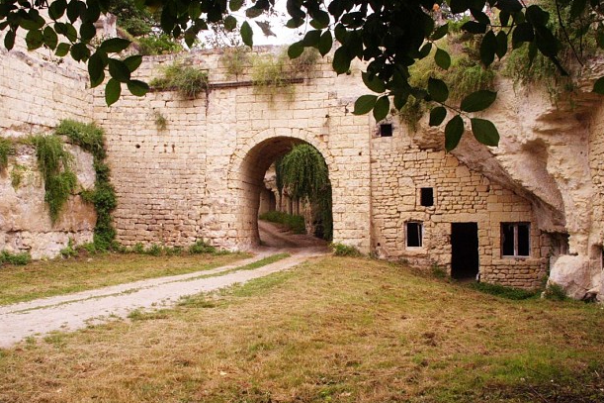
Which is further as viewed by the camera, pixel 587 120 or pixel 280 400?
pixel 587 120

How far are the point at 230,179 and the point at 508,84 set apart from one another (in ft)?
26.4

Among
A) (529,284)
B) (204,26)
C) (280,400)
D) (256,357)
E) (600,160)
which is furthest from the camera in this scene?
(529,284)

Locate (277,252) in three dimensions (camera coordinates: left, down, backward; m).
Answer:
(0.79, 1.63, -15.72)

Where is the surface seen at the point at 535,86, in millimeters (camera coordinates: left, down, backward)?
(-4864, -2394, -10402)

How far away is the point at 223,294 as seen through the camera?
864 cm

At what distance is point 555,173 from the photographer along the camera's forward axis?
34.5ft

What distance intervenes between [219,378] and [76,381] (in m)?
1.25

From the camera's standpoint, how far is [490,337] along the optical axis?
649cm

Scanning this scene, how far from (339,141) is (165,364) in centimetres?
1049

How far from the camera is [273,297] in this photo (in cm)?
836

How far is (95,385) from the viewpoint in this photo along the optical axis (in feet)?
13.8

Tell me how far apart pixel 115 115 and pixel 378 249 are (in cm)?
915

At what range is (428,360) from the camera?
523cm

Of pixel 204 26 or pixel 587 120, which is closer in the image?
pixel 204 26

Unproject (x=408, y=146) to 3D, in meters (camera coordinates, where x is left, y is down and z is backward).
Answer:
(-3.02, -1.57, -14.04)

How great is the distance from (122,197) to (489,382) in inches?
521

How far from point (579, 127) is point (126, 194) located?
12.4 metres

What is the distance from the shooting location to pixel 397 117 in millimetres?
14168

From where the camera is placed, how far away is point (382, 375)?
473 centimetres

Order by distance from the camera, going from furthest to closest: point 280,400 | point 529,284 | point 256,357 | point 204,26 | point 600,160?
1. point 529,284
2. point 600,160
3. point 256,357
4. point 280,400
5. point 204,26

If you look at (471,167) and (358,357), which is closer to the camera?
(358,357)

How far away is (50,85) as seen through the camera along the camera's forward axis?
13878mm
